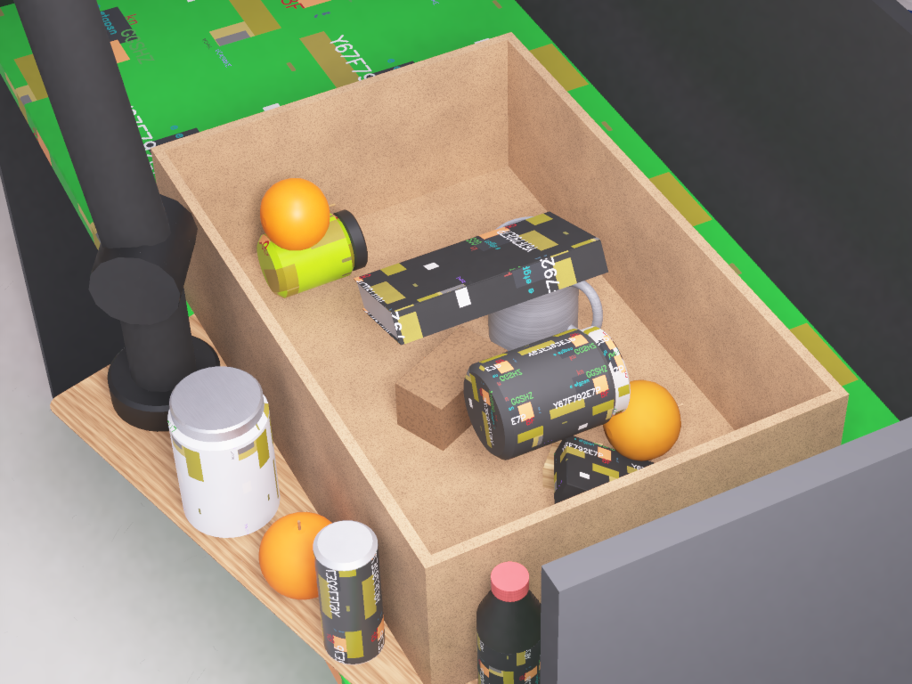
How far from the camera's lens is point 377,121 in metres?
2.043

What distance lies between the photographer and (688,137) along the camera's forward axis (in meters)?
2.306

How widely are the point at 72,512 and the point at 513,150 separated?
93.9 centimetres

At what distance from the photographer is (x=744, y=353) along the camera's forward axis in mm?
1807

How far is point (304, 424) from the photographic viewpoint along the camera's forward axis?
1752 mm

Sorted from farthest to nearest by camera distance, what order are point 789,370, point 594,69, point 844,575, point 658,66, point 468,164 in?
point 594,69, point 658,66, point 468,164, point 789,370, point 844,575

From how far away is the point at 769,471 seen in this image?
1695 mm

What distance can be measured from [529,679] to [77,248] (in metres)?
1.303

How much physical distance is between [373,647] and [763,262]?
2.536 ft

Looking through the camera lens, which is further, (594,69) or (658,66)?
(594,69)

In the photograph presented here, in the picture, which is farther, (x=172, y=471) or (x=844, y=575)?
(x=172, y=471)

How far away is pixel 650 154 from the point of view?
2188mm

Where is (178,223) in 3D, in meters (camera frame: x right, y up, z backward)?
(-0.252, 0.108, -1.808)

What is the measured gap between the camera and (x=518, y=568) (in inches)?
61.63

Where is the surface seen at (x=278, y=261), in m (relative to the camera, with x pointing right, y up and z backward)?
(-0.177, 0.080, -1.980)

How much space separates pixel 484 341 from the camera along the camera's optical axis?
1891 mm

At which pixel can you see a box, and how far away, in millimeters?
[441, 388], 1847 millimeters

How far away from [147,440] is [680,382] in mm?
516
